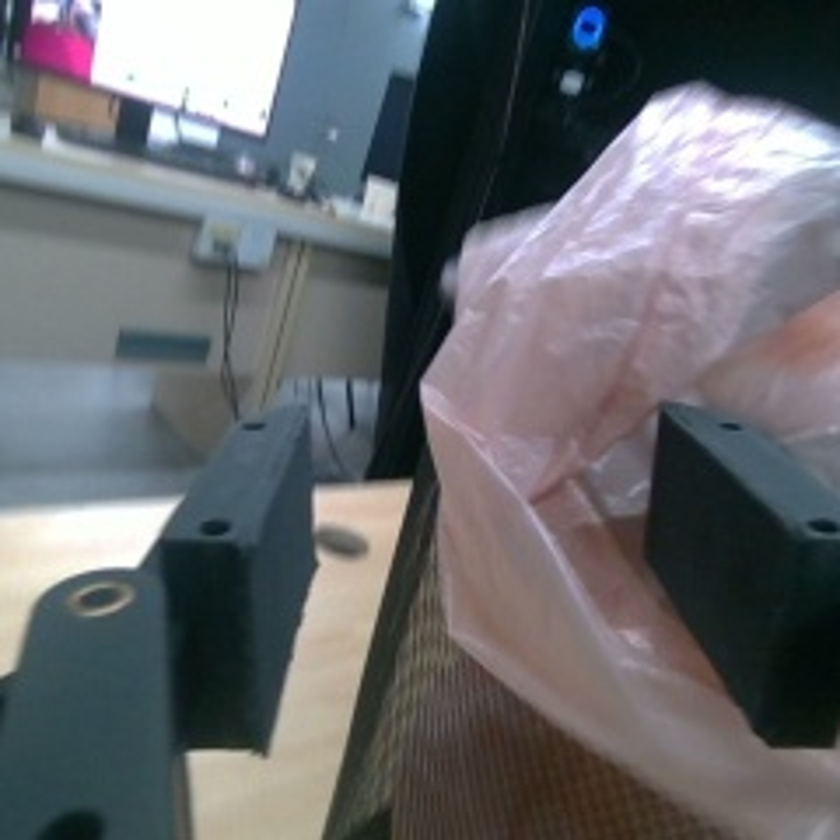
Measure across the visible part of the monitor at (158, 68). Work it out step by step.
Real size: about 57.2 cm
Edge pixels: (33, 68), (281, 68)
Size in the image = 281 - 33 = 248 px
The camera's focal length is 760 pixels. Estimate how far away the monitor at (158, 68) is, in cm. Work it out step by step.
Depth = focal length * real size / size in the image = 760 * 57.2 / 248 = 175.3 cm
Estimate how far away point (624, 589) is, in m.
0.101
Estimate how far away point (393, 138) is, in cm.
234.8
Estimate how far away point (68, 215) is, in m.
1.419
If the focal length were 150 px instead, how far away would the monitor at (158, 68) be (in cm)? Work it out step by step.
Depth = focal length * real size / size in the image = 150 * 57.2 / 248 = 34.6 cm
